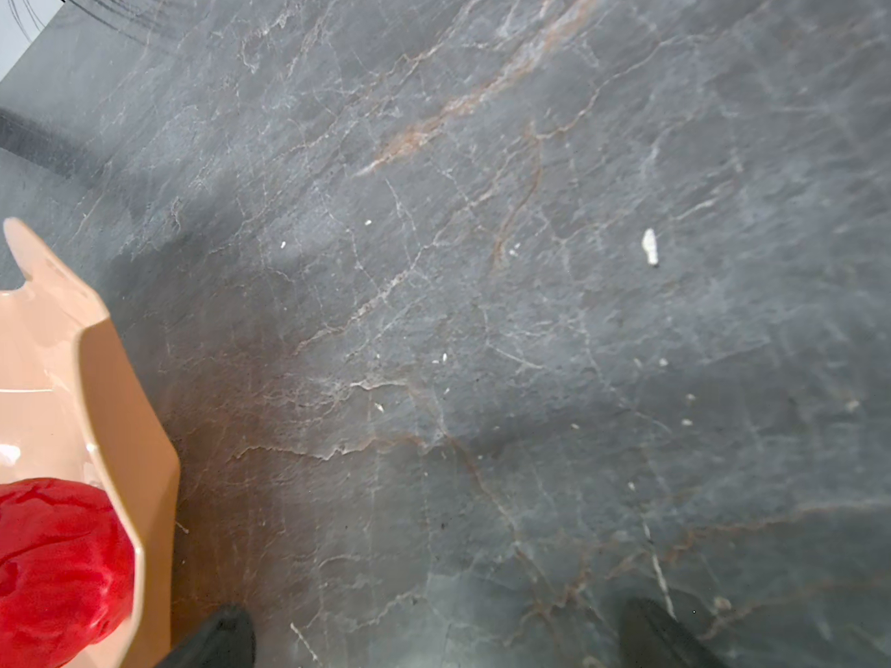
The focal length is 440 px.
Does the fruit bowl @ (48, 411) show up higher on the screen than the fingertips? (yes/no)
Yes.

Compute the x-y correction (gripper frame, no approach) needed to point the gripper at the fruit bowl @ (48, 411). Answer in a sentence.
Move 19.7 cm to the left and 3.0 cm down.

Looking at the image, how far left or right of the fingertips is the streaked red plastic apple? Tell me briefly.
13.9 cm to the left, approximately.

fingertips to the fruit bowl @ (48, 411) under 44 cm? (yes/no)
yes

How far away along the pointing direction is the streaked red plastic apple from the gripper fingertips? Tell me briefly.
Around 4.4 cm forward.

